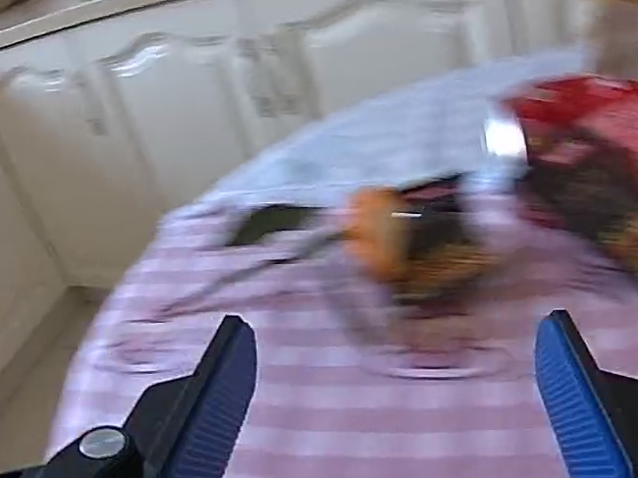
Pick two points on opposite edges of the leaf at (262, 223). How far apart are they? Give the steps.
Real span ≈ 5.5 cm
Edge pixels: (230, 235), (312, 207)
Span in pixels = √((312 − 230)² + (235 − 207)²) = 87 px
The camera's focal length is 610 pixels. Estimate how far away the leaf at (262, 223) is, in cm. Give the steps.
Distance from the camera = focal length × real span / span in pixels = 610 × 5.5 / 87 = 38.6 cm
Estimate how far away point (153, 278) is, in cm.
34.7
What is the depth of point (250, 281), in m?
0.329
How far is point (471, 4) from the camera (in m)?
0.822
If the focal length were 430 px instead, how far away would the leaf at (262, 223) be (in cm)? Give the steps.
Distance from the camera = focal length × real span / span in pixels = 430 × 5.5 / 87 = 27.2 cm
